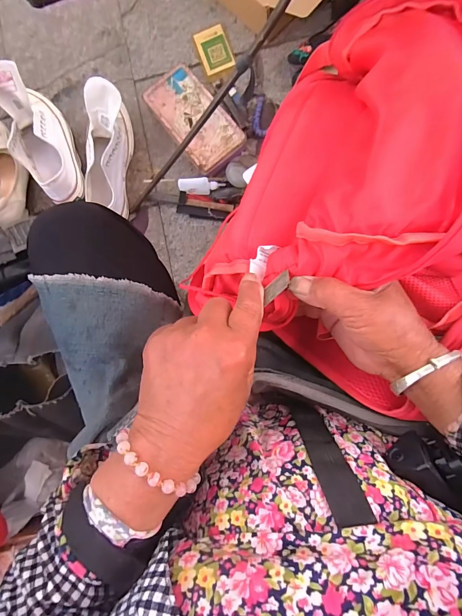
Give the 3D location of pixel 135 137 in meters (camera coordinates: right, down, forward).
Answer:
(-0.213, -0.381, 0.746)

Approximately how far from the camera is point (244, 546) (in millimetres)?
213

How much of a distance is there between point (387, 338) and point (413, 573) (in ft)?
0.44

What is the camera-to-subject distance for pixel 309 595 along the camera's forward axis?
0.582 feet

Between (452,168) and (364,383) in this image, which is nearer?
(452,168)

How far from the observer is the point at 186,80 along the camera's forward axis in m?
0.69

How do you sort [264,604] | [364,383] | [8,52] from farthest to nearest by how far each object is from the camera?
1. [8,52]
2. [364,383]
3. [264,604]

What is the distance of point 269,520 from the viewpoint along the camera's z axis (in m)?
0.22

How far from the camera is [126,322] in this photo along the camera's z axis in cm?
33.1

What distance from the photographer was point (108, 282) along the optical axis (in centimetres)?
32.7

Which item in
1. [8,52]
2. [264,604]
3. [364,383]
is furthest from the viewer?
[8,52]

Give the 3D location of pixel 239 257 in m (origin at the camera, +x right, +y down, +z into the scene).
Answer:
(0.007, -0.043, 0.286)

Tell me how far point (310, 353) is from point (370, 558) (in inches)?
6.81

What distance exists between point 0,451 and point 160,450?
537 millimetres

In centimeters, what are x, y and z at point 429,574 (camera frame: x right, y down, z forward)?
(10.4, 13.9, 17.5)

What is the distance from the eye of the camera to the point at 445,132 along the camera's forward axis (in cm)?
22.2

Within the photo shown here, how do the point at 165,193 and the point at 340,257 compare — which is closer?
the point at 340,257

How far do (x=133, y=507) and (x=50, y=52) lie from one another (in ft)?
3.16

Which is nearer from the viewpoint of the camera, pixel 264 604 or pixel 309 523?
pixel 264 604

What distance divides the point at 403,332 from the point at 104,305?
0.26 metres

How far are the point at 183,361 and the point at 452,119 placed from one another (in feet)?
0.78

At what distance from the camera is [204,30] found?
73.3 cm

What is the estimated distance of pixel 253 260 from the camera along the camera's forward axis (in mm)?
281
